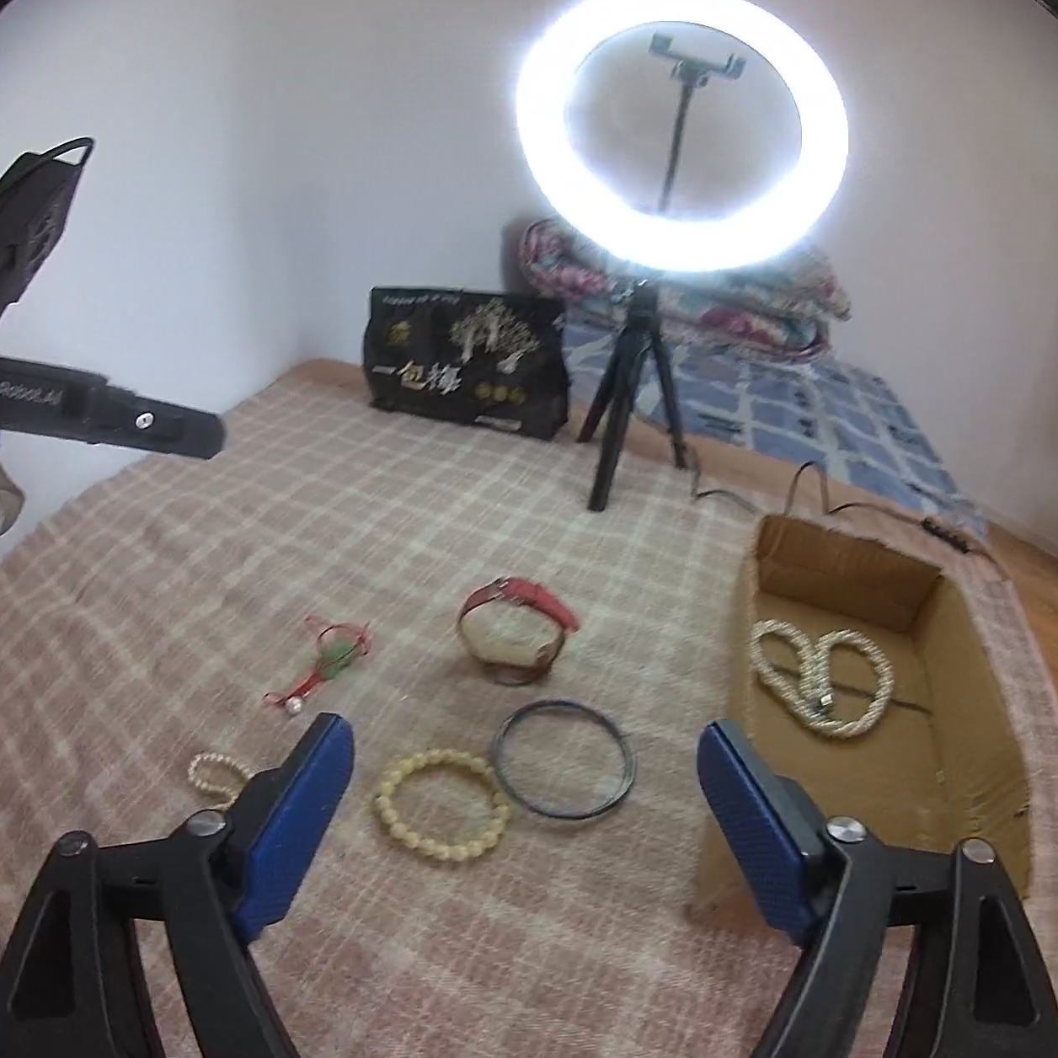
(1) gripper aperture needed for the red watch?
A: 25.1cm
B: 2.9cm
C: 12.2cm
D: 6.0cm
Solution: D
(2) How much distance separates the camera from the red watch?
A: 29.4cm
B: 108.9cm
C: 56.5cm
Solution: A
(3) From this vantage point, how far off is the cardboard box?
A: 22.7cm
B: 52.7cm
C: 14.9cm
D: 34.6cm
Solution: A
(4) How far is it from the red watch located at (515,655) over to the cardboard box located at (937,773)?
A: 3.1cm
B: 13.4cm
C: 6.4cm
D: 27.9cm
Solution: D
